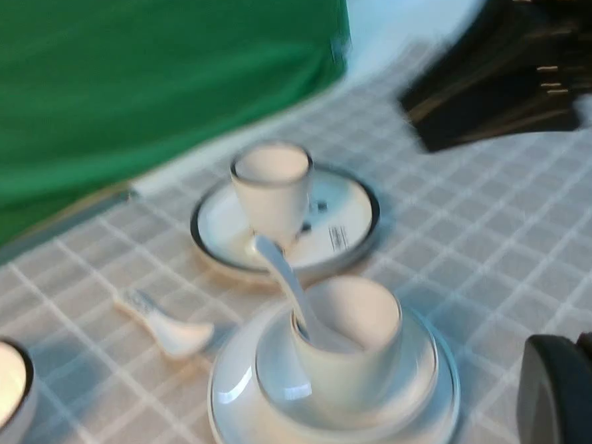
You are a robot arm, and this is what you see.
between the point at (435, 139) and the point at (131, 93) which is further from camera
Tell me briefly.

Farther: the point at (131, 93)

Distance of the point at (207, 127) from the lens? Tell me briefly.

77.8 centimeters or so.

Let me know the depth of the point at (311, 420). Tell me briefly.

I'd say 39.8 centimeters.

